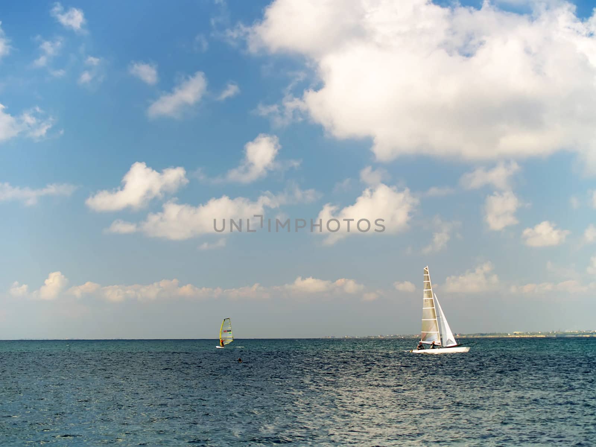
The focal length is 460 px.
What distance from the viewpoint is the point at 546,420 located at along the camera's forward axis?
39188 millimetres

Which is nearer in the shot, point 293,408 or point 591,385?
point 293,408

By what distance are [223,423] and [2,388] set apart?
43.9 metres

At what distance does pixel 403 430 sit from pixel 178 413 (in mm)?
21530

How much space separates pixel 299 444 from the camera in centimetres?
3250

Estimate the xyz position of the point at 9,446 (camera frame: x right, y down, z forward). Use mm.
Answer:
(-20637, 15968, 32938)

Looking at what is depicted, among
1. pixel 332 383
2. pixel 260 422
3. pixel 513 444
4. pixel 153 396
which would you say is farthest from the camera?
pixel 332 383

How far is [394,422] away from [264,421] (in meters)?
11.2

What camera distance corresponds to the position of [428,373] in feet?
257

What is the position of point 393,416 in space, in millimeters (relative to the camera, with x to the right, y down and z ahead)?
(8793, 17672, 42156)

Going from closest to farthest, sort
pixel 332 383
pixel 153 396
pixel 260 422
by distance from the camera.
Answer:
1. pixel 260 422
2. pixel 153 396
3. pixel 332 383

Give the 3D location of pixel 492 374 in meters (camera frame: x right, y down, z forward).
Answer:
(31.95, 24.84, 75.62)

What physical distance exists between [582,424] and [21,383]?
75175 mm

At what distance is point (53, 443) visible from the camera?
110ft

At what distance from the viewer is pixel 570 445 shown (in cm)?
3178

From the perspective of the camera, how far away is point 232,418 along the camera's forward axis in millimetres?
41438

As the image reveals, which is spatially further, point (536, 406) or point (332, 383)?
point (332, 383)

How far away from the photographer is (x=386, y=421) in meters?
39.8

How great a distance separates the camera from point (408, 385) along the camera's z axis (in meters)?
63.1

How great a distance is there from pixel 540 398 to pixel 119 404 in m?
46.0

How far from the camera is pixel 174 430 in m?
37.1

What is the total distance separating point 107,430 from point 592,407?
45069mm

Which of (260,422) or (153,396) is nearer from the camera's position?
(260,422)
